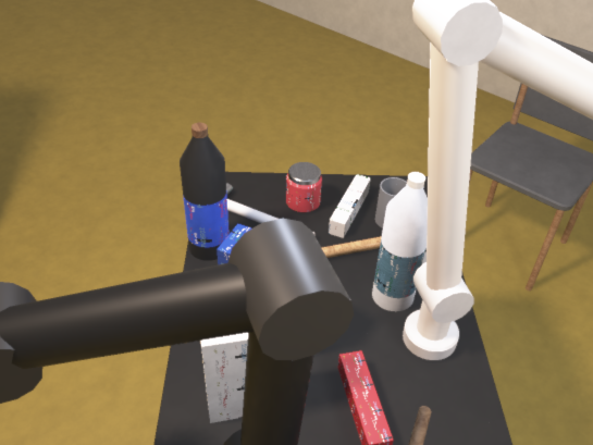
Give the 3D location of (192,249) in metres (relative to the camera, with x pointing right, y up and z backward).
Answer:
(-0.225, -0.059, -1.362)

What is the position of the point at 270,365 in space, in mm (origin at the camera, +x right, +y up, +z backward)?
(-28, -152, -666)

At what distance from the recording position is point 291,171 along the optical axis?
145.5 cm

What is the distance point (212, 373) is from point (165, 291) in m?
0.366

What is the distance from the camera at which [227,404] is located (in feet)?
3.420

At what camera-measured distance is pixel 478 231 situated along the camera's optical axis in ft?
9.153

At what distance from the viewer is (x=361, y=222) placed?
147.5 cm

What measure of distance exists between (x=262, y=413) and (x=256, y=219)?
75.9 centimetres

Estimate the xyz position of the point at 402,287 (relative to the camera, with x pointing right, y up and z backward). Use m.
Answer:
(0.208, -0.129, -1.222)

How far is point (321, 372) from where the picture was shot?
3.779ft

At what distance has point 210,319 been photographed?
2.074 ft

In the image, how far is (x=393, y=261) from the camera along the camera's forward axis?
3.879ft

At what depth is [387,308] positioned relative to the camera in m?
1.267

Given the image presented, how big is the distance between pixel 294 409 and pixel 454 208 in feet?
1.324

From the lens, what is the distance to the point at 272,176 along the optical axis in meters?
1.596
